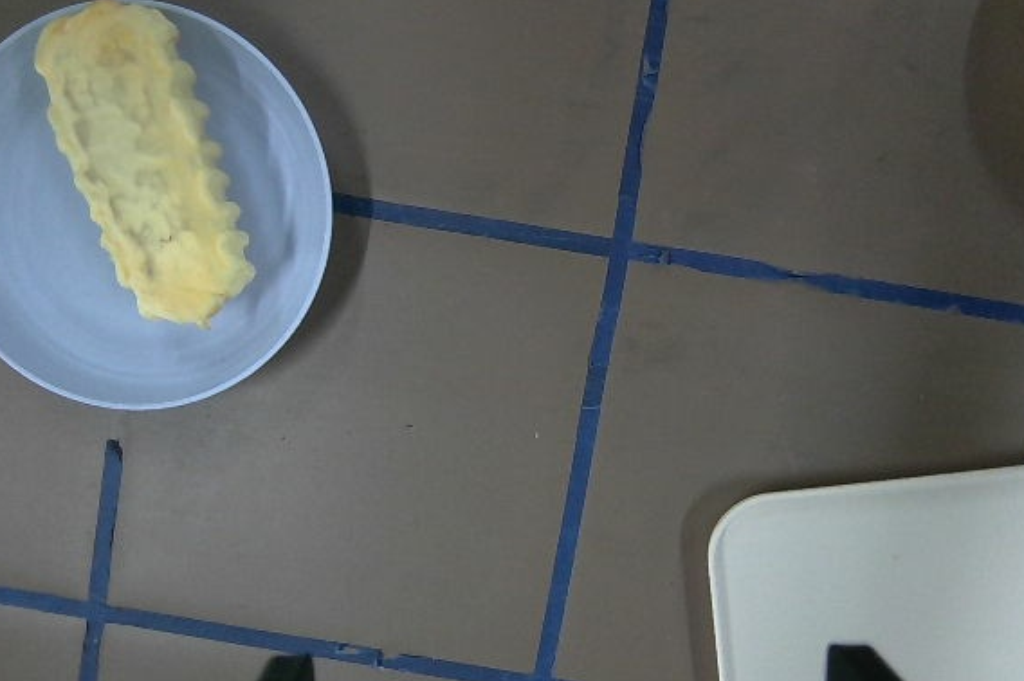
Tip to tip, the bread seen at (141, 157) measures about 15.5 centimetres.
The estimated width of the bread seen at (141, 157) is 6.6 centimetres.
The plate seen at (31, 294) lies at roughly 43.4 centimetres from the camera.
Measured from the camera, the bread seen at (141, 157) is 38.6 centimetres away.
